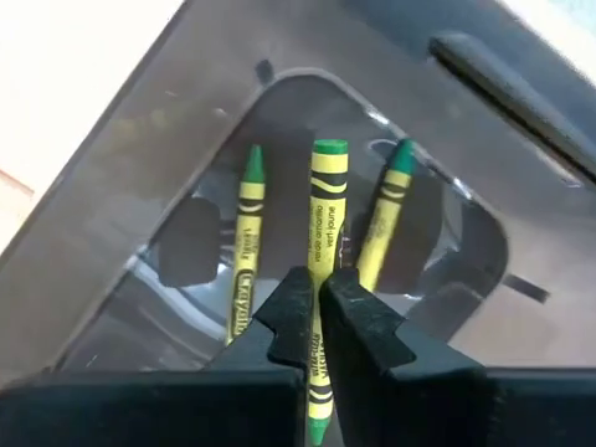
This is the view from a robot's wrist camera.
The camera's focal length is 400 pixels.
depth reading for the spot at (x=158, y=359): 16.5 cm
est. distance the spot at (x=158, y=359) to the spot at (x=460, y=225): 13.5 cm
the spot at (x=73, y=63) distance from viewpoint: 15.0 cm
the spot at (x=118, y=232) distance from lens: 15.8 cm
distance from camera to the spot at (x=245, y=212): 15.2 cm
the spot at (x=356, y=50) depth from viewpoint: 15.3 cm
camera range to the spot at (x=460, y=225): 16.4 cm
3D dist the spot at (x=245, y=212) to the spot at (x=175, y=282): 4.1 cm
